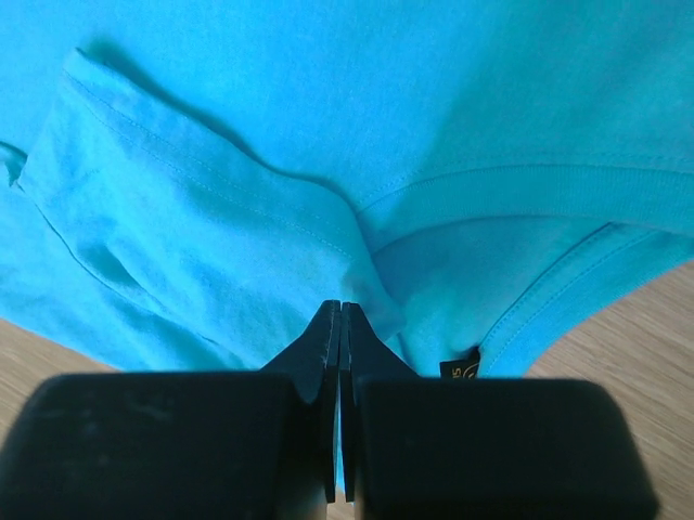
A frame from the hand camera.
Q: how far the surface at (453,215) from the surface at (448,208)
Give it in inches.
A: 0.1 inches
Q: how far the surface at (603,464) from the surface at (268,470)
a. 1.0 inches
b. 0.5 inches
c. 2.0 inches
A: a. 1.0 inches
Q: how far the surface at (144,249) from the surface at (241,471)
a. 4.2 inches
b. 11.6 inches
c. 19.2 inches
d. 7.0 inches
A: d. 7.0 inches
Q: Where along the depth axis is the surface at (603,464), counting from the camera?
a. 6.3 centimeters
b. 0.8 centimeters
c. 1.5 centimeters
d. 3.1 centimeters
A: d. 3.1 centimeters
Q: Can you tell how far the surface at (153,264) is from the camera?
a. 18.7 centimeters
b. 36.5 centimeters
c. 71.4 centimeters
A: a. 18.7 centimeters
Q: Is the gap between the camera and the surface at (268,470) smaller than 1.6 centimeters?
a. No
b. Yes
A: a. No
